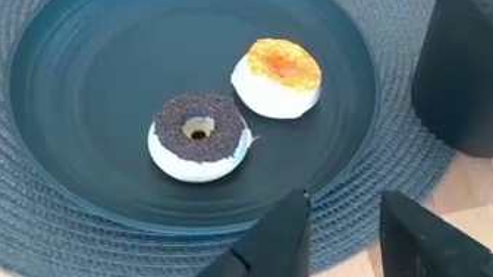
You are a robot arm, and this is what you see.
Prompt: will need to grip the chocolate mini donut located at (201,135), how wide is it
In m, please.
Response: Best guess: 0.050 m.

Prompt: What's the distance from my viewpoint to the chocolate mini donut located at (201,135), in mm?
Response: I'd say 245 mm.

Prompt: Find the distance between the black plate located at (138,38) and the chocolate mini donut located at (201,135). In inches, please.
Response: ~3.4 in

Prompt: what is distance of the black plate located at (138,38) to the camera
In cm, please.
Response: Maybe 28.6 cm.

